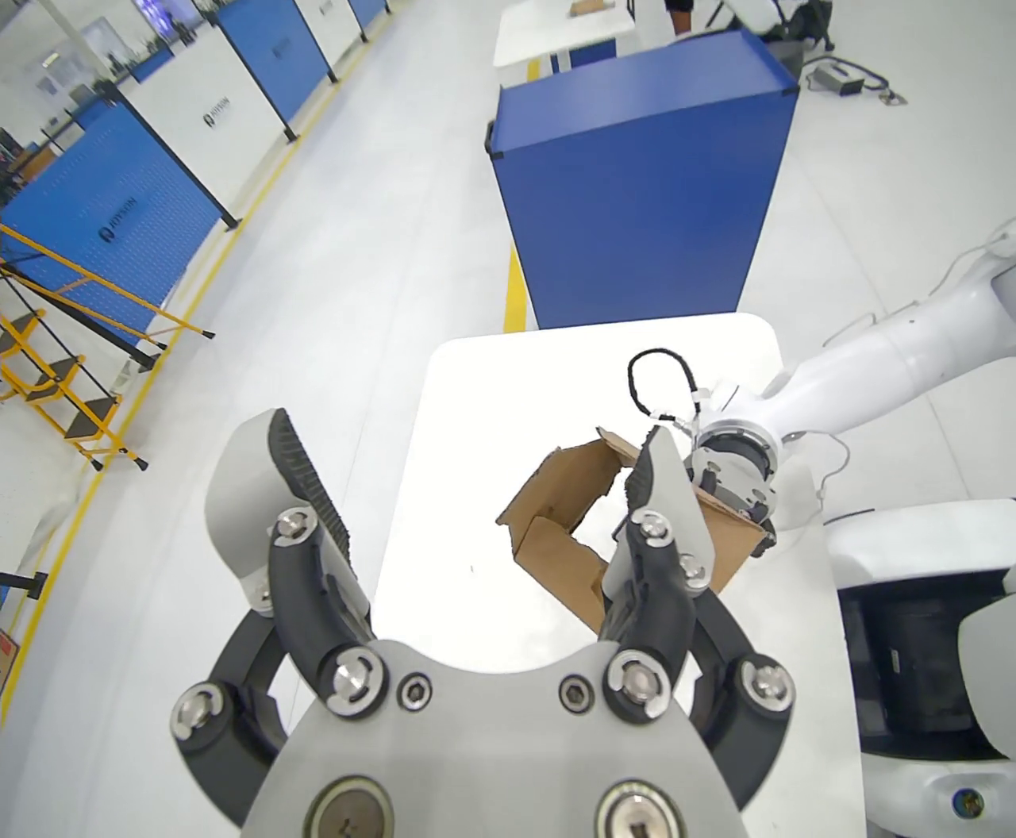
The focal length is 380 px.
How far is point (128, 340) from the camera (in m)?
2.29
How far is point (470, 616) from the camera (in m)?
0.52
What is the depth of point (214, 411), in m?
1.99
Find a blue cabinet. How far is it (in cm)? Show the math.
Location: (635, 198)
Endpoints: (510, 225), (782, 156)
Size in pixels = sqrt((782 - 510)^2 + (225 - 156)^2) = 281 px
Actual size: about 61.7 cm
Distance from the camera = focal length * actual size / size in pixels = 380 * 61.7 / 281 = 83.4 cm
